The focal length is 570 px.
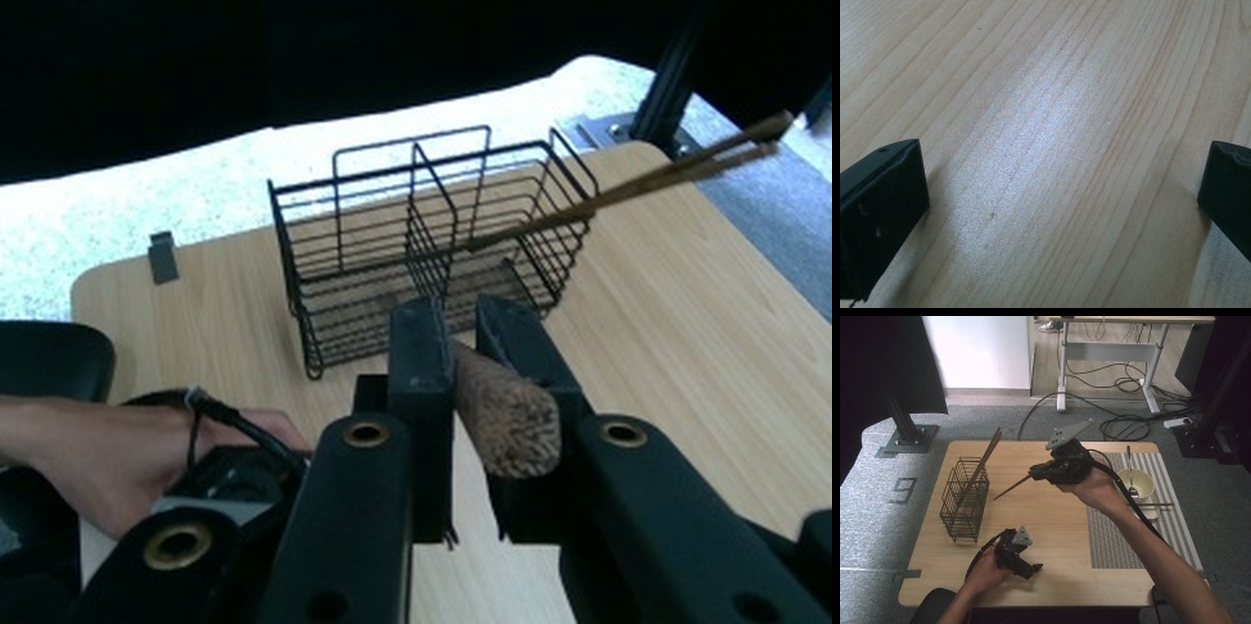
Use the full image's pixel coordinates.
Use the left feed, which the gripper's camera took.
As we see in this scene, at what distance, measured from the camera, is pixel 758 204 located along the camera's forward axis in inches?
60.02

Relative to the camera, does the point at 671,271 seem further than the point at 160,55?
No

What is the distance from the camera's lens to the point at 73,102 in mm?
1071

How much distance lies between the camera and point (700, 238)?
0.539 meters

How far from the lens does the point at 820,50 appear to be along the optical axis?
1.154 meters

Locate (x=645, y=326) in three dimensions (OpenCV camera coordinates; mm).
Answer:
(192, 12, 475)

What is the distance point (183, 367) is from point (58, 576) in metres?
0.169

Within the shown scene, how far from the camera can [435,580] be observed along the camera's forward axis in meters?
0.351

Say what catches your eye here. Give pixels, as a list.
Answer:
- chopstick (502,414)
- basket (429,248)

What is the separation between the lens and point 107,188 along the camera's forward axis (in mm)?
1444

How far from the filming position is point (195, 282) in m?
0.481

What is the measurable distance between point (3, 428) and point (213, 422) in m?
0.109

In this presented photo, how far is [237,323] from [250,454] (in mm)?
198

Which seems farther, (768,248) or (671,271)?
(768,248)

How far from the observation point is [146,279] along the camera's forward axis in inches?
18.95

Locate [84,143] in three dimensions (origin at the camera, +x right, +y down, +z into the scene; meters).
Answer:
(-0.685, -0.347, 1.149)

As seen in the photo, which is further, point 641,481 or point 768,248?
point 768,248

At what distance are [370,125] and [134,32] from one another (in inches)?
27.67
